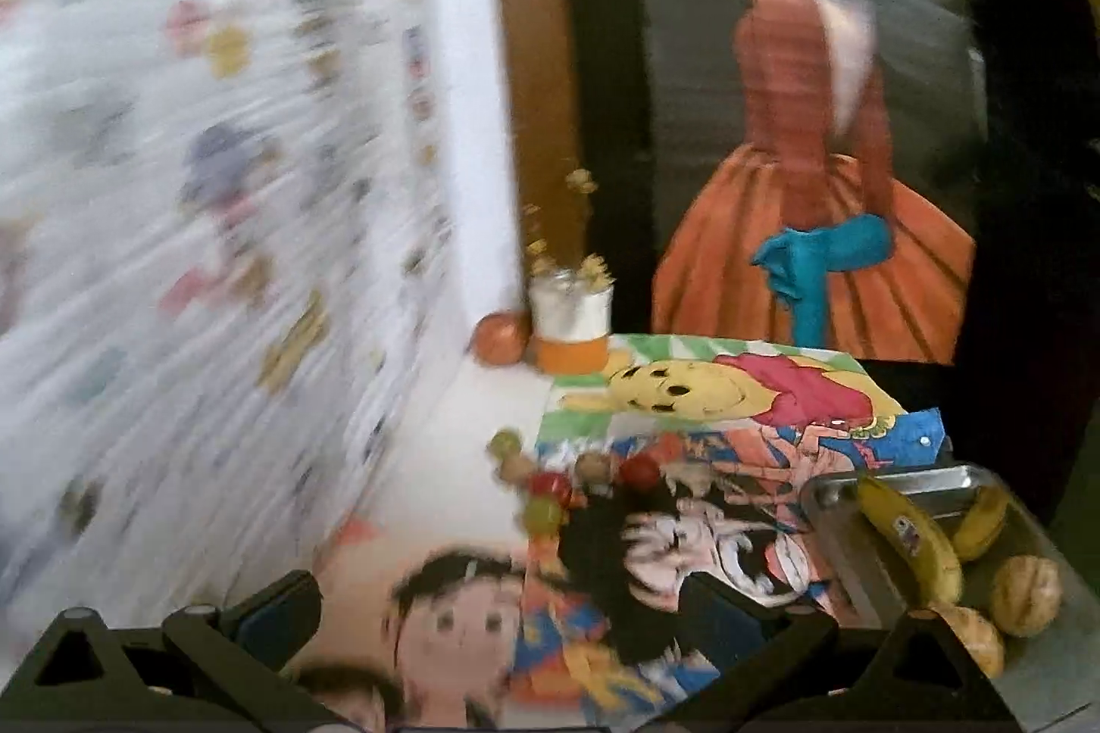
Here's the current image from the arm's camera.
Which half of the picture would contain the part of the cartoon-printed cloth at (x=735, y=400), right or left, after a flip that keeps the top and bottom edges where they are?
left
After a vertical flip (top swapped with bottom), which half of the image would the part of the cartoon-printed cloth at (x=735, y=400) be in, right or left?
right
